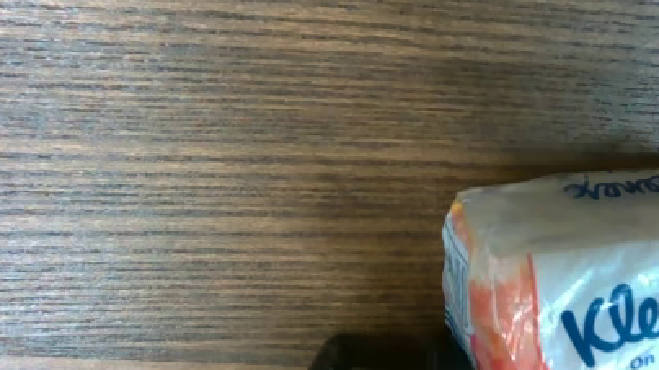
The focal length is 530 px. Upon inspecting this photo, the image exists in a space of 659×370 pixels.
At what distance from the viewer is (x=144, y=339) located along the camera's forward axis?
97mm

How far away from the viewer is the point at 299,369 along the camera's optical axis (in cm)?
9.9

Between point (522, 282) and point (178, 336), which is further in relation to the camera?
point (178, 336)

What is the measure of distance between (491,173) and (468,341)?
0.090ft

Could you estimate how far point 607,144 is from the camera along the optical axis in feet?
0.277

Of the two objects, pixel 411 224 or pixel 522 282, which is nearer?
pixel 522 282

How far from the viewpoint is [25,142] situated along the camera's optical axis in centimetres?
8.4

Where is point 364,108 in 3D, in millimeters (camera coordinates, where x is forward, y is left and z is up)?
(82, -6, 12)

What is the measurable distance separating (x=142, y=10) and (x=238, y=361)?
61 mm

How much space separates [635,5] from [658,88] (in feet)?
0.048

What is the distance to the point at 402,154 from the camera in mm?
85

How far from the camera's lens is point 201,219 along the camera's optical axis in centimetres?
8.9

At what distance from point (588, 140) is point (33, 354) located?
0.333 ft

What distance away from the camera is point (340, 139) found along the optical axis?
8.4 centimetres

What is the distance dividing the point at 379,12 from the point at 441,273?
46mm

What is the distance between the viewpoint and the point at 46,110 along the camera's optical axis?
83 mm

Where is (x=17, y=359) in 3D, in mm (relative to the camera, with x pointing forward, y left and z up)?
(98, 53, -30)

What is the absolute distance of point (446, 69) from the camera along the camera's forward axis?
0.263 ft

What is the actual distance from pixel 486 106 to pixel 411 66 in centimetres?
1.4

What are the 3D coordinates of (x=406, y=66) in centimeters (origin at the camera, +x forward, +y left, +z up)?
(8.0, -1.2, 1.8)
